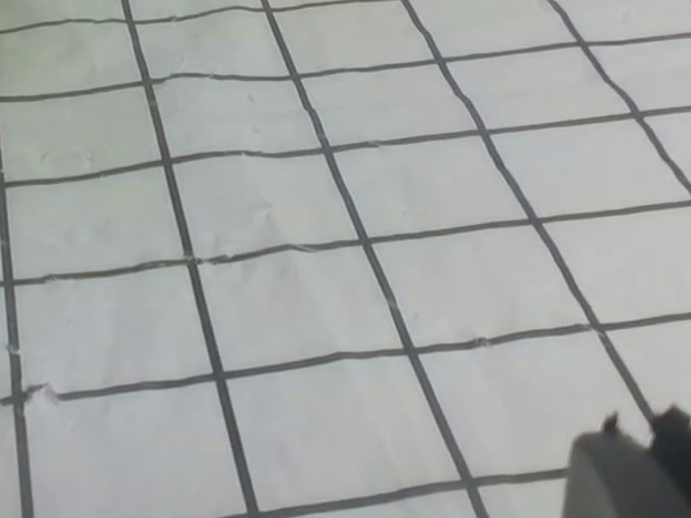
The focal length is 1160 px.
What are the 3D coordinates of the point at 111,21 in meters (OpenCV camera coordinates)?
(-0.078, -0.080, 0.384)

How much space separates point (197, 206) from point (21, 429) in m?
0.09

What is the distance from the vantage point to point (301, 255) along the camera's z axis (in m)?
0.31

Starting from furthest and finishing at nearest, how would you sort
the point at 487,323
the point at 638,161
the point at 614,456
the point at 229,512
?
the point at 638,161 → the point at 487,323 → the point at 229,512 → the point at 614,456

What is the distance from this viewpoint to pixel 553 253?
320 mm

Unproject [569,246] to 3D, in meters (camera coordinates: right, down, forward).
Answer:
(0.059, -0.004, 0.324)

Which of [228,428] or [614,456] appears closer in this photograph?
[614,456]

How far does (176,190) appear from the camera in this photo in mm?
327

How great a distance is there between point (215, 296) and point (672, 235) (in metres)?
0.12

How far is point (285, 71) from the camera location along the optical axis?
1.220ft

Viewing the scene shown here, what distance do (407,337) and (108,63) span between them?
5.61 inches

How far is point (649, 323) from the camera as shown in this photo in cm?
30.5

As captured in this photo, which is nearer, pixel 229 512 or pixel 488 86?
pixel 229 512

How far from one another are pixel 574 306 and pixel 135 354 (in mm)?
112

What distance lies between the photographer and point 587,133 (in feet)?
1.18

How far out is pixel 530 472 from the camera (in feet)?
0.88

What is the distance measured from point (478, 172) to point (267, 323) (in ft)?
0.28

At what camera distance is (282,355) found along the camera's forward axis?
287mm

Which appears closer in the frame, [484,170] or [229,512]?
[229,512]

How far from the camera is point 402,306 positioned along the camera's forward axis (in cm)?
30.2

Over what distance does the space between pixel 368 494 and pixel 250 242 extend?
8.4 centimetres

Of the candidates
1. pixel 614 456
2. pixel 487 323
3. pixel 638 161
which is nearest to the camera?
pixel 614 456

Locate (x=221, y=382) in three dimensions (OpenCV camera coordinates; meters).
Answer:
(-0.029, 0.030, 0.279)
